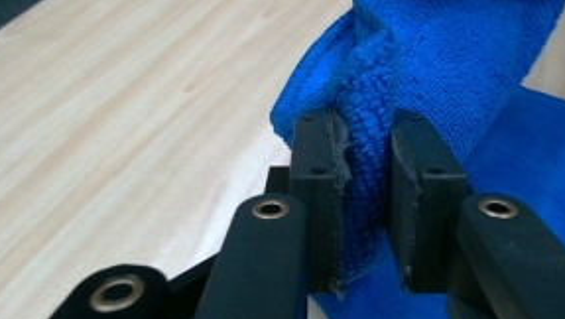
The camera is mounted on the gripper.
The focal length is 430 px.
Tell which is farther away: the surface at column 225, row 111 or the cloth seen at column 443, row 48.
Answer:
surface at column 225, row 111
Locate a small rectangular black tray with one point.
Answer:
not found
